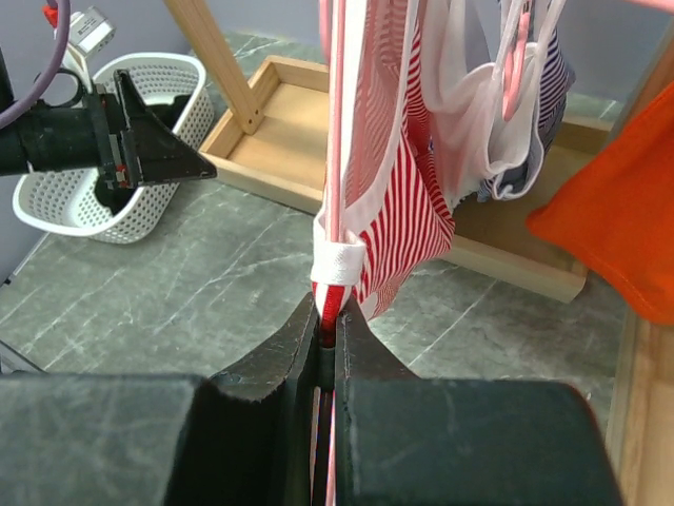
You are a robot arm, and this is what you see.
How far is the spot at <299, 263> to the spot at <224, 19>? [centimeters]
59.3 cm

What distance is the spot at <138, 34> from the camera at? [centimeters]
80.1 cm

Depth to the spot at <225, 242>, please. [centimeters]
63.0 cm

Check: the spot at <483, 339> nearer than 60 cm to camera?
Yes

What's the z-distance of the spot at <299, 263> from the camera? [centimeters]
58.9 cm

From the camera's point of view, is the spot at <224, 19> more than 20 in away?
Yes

